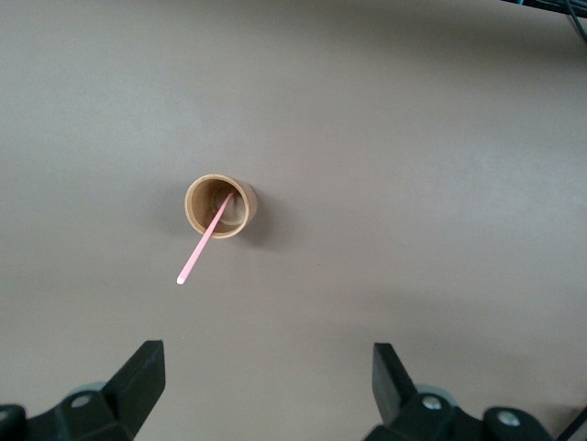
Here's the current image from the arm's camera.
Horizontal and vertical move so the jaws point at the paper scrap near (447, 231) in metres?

No paper scrap visible

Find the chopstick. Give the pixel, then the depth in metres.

(204, 241), 0.430 meters

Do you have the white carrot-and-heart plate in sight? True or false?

False

